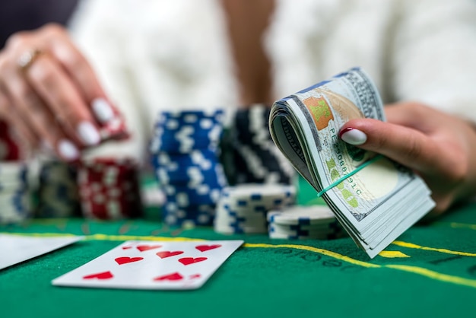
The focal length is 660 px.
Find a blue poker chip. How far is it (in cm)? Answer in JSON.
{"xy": [187, 131], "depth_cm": 38.5}
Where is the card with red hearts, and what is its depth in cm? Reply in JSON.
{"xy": [152, 265], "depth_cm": 28.3}
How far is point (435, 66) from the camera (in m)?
0.486
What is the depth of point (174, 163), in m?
0.385
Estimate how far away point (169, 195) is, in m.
0.387
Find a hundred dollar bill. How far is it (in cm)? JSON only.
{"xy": [347, 165], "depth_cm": 29.4}
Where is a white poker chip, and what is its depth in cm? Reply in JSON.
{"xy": [259, 191], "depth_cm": 36.1}
